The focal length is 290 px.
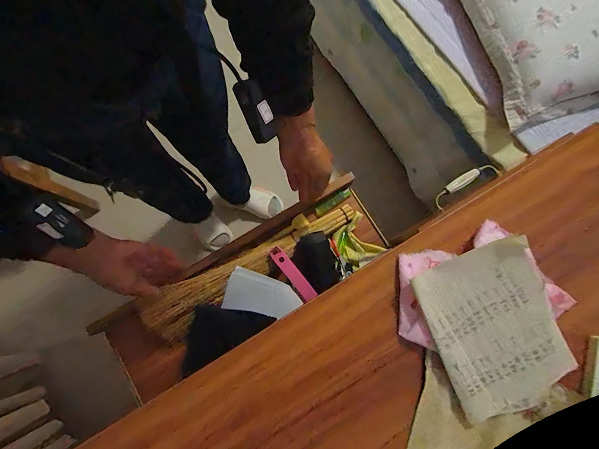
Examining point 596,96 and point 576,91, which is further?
point 596,96

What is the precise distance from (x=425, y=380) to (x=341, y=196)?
331 millimetres

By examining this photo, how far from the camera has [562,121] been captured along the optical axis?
651mm

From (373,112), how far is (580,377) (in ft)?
2.845

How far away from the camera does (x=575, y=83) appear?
0.564 m

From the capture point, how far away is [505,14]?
24.46 inches

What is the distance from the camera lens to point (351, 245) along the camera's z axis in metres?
0.557

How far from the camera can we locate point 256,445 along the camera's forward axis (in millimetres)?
378

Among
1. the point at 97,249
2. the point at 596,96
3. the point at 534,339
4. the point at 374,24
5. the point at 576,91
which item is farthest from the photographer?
the point at 374,24

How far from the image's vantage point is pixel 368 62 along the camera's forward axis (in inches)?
34.32

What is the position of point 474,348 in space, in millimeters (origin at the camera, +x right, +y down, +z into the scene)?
(216, 153, 362)

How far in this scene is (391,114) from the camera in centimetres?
90.7

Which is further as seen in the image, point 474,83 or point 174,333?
point 474,83

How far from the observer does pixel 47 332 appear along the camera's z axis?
1117mm

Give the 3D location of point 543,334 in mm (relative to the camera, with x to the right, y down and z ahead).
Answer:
(293, 132, 351)

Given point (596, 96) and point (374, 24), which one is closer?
point (596, 96)

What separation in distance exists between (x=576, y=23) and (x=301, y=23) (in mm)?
651

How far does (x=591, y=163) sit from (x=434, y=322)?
0.362 metres

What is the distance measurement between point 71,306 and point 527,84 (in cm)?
169.4

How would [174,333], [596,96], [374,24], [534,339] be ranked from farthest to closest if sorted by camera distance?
[374,24] → [596,96] → [174,333] → [534,339]

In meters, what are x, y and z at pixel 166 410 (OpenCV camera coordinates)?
(-0.189, 0.264, 0.413)

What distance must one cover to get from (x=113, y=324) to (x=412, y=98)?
87.7 centimetres

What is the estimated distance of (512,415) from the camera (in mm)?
357
